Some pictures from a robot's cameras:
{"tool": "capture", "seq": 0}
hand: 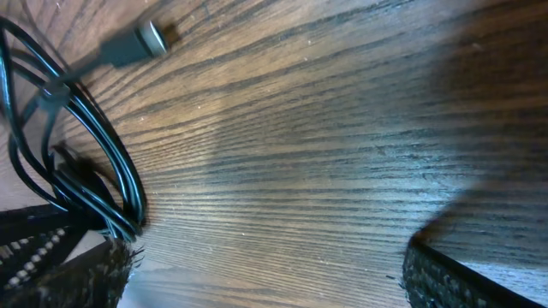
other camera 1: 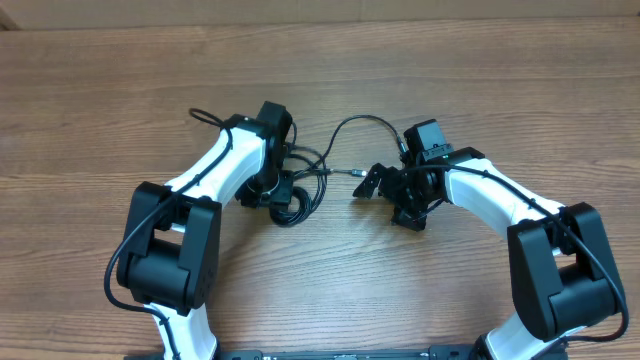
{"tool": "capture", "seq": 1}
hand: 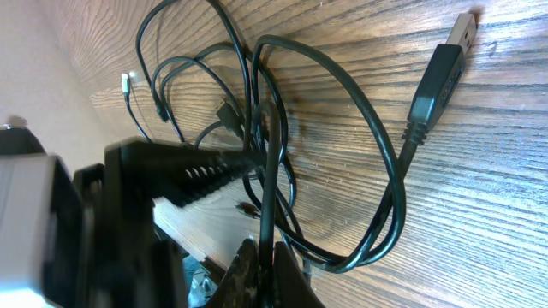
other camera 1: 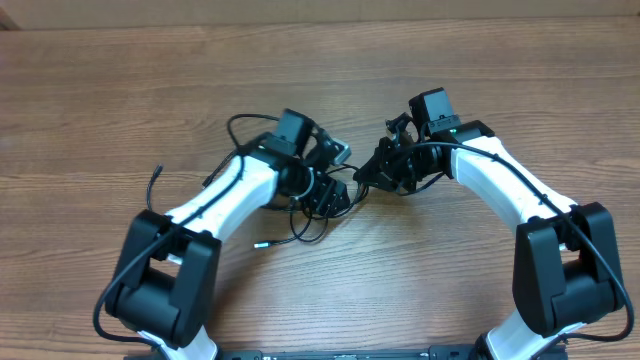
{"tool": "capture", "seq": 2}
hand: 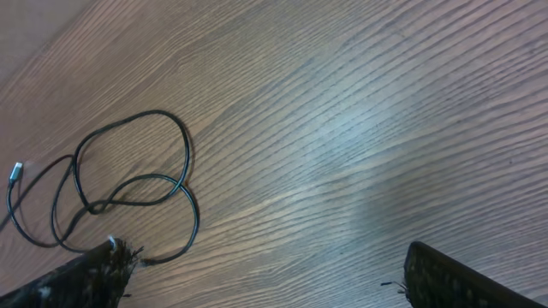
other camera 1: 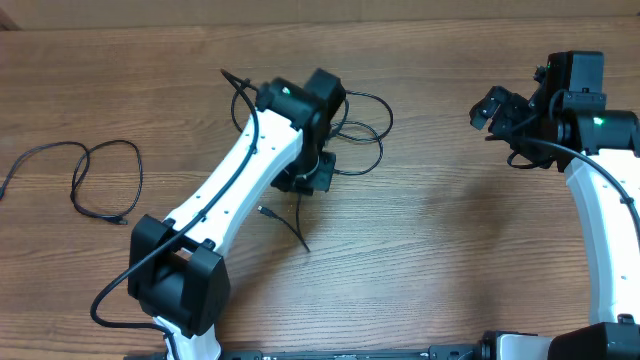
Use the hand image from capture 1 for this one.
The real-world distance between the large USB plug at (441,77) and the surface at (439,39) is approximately three centimetres.
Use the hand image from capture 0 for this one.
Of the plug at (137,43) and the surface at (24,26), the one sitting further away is the surface at (24,26).
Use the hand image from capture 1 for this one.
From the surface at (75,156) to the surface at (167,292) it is seventy-seven centimetres.
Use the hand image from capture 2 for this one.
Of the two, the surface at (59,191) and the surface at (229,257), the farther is the surface at (59,191).
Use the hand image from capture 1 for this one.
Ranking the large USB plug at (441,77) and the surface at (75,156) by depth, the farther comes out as the surface at (75,156).
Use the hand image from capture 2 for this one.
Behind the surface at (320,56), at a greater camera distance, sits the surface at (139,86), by eight centimetres.
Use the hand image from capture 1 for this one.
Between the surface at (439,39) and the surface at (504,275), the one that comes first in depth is the surface at (439,39).
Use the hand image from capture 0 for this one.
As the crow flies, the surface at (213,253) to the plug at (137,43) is thirteen centimetres.
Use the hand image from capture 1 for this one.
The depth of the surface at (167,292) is fifteen centimetres.
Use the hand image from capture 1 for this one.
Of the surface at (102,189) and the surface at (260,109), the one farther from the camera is the surface at (260,109).
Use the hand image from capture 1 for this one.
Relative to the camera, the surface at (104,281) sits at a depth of twelve centimetres.
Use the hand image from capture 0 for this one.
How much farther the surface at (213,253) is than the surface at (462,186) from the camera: ten centimetres.
